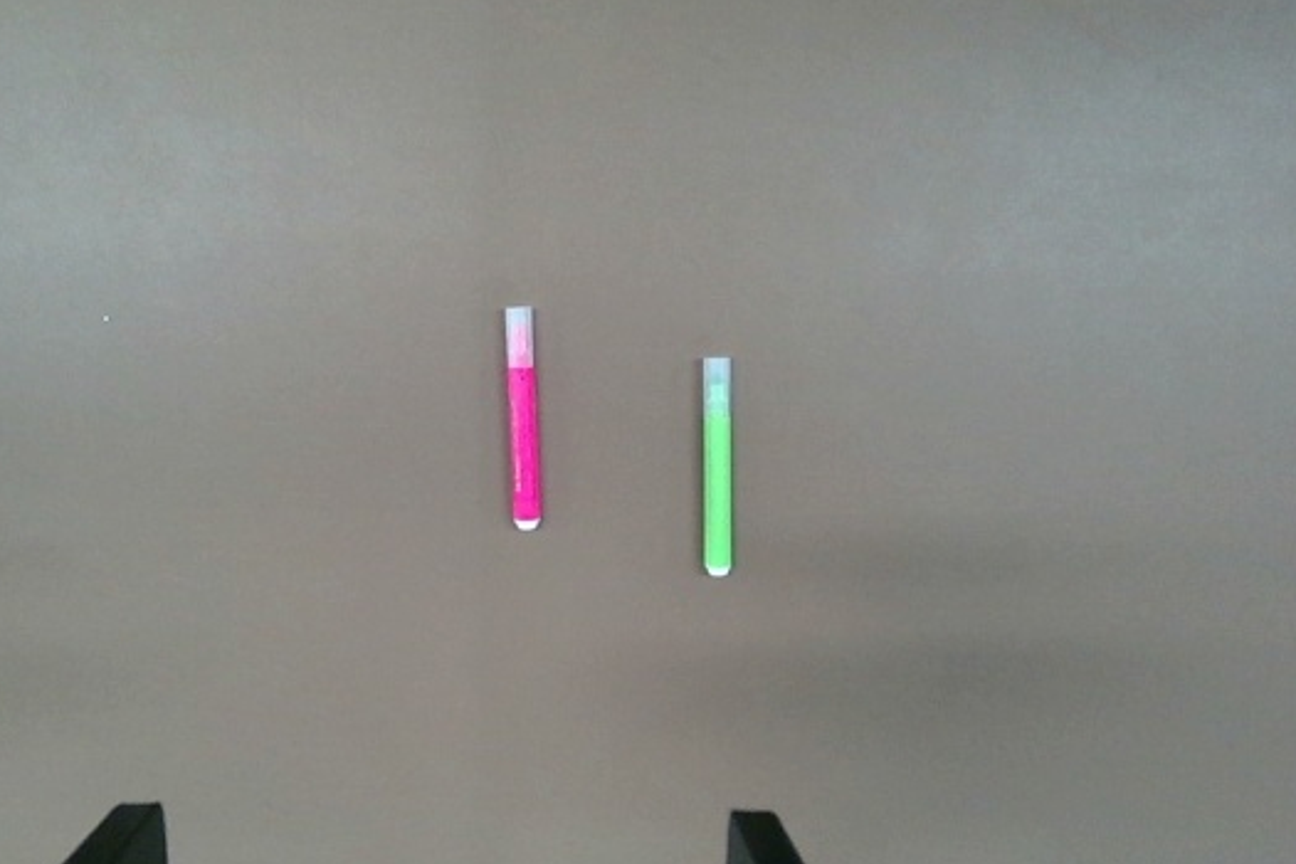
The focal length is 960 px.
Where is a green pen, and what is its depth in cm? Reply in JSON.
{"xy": [717, 462], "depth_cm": 57.4}
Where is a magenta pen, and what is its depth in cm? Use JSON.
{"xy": [524, 418], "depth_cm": 57.0}
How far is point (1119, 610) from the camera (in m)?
0.594
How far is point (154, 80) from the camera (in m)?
0.544
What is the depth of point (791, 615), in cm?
59.6
